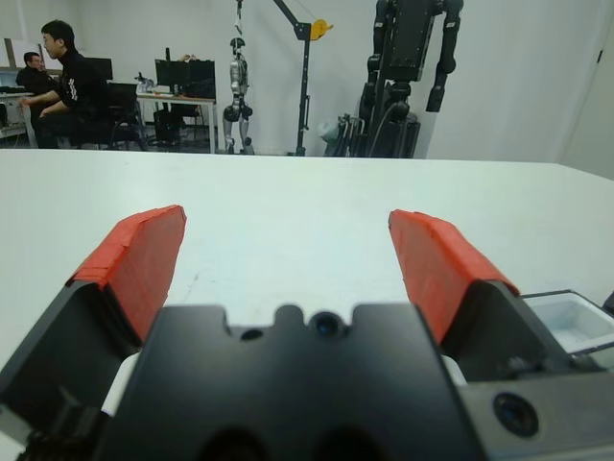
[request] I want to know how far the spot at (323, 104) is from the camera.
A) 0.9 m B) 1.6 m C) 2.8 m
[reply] C
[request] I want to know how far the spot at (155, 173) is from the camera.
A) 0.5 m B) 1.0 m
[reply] A
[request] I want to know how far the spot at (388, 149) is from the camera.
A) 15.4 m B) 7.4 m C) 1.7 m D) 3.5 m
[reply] C
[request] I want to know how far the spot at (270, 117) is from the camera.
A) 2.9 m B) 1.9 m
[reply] A
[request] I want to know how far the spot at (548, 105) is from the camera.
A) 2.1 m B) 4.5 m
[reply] A
